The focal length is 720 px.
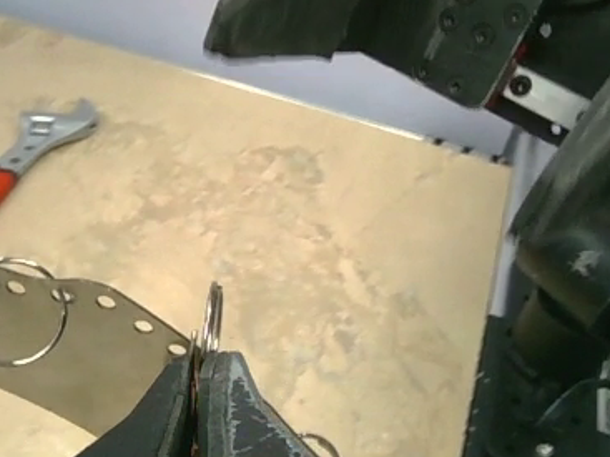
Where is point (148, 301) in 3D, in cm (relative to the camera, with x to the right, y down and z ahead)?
(-11.6, 5.4, 51.8)

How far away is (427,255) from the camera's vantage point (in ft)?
1.973

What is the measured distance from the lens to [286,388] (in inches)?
18.98

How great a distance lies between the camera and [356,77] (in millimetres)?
748

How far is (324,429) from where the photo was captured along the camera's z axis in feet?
1.522

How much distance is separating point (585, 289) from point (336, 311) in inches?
7.16

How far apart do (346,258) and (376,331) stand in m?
0.076

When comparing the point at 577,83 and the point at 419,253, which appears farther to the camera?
the point at 419,253

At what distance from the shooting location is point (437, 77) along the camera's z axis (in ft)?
0.652

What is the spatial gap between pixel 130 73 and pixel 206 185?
0.190m

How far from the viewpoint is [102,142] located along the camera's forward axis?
645mm

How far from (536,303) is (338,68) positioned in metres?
0.363

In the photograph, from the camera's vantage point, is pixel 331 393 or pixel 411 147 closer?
pixel 331 393

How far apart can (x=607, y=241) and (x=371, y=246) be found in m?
0.210

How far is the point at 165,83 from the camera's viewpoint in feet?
2.389

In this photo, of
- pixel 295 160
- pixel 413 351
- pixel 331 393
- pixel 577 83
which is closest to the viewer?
pixel 577 83

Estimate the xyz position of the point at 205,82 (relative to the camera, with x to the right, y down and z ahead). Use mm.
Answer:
(-105, -152, 742)

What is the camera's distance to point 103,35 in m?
0.821

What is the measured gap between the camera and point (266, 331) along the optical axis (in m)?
0.515

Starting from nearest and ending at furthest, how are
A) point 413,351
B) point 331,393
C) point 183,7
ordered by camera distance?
point 331,393
point 413,351
point 183,7

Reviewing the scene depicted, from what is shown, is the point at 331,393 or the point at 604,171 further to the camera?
the point at 331,393

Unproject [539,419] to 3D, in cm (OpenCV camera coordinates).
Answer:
(15.2, 12.5, 47.6)

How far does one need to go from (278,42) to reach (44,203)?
1.528 feet
